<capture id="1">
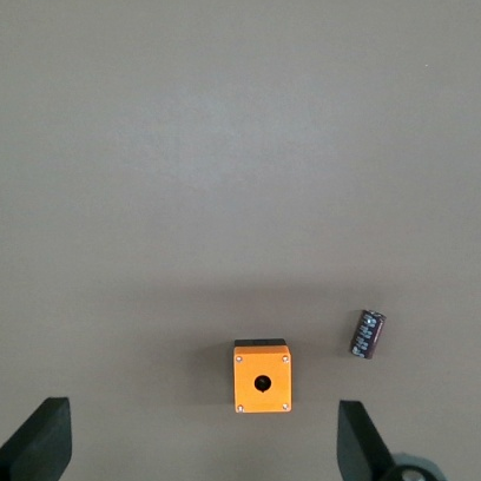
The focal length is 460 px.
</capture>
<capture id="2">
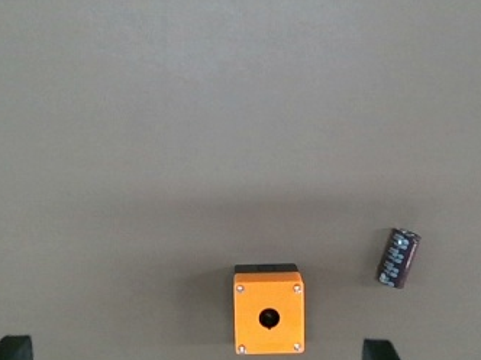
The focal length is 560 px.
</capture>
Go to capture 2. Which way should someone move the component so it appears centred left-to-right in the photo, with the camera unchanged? left
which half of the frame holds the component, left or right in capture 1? right
